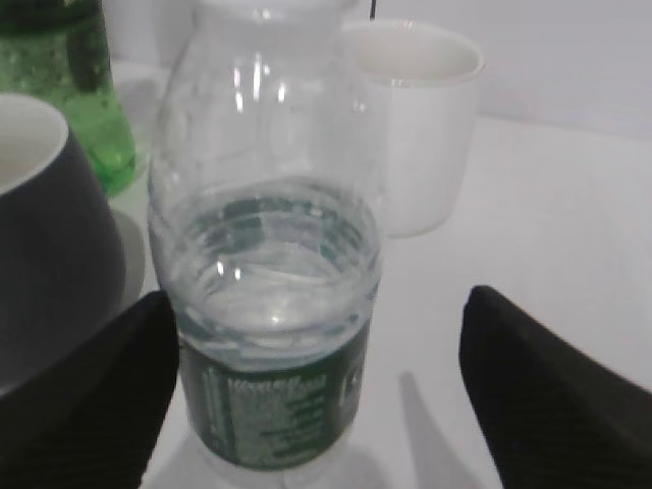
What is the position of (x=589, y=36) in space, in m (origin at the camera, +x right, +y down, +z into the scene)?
(0.173, -0.126, 0.334)

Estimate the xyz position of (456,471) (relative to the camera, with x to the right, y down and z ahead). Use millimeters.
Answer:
(40, 76, 156)

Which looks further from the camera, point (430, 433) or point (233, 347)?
point (430, 433)

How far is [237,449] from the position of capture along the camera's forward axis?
0.12 m

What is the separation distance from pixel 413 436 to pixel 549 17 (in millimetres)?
294

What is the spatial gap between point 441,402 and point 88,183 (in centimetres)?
14.6

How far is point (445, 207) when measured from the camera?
0.25m

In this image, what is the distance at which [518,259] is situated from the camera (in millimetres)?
229

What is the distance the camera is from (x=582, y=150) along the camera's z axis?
0.32m

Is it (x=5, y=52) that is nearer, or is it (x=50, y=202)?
(x=50, y=202)

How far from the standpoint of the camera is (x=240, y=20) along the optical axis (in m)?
0.39

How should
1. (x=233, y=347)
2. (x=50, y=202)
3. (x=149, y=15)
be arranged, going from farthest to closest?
(x=149, y=15), (x=50, y=202), (x=233, y=347)

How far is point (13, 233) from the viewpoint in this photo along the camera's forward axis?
14.6 centimetres

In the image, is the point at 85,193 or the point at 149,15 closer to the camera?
the point at 85,193

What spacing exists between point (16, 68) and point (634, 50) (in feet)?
1.18

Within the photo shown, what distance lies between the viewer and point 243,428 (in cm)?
11.6

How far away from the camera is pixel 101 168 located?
0.27 metres

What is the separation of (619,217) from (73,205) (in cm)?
25.4

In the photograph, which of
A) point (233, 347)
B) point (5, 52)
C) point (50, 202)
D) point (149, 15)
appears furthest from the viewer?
point (149, 15)

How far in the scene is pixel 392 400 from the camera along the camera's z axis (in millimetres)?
172

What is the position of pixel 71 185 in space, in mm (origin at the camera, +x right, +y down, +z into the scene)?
(-85, -13, 167)

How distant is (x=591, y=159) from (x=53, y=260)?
0.980ft

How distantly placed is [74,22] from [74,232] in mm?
112
